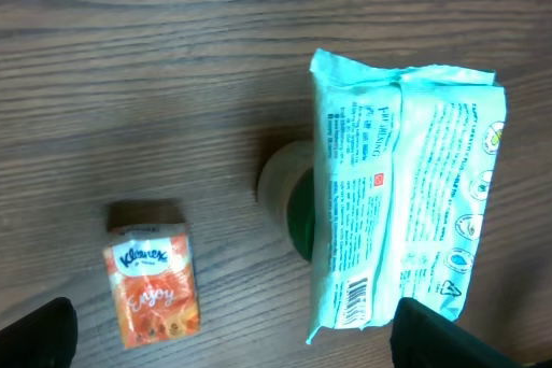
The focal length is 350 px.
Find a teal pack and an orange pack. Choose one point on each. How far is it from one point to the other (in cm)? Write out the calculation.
Teal pack: at (400, 199), depth ≈ 13.8 cm
Orange pack: at (153, 288), depth ≈ 22.0 cm
Offset across the image ≈ 12.9 cm
Depth offset = 22.0 - 13.8 = 8.2 cm
Straight-line distance = √(offset across the image² + depth offset²) = √(12.9² + 8.2²) = 15.3 cm
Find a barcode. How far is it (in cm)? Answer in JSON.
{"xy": [354, 302], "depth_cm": 14.8}
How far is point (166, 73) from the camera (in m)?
0.211
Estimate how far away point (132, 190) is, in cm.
22.6
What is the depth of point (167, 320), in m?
0.227
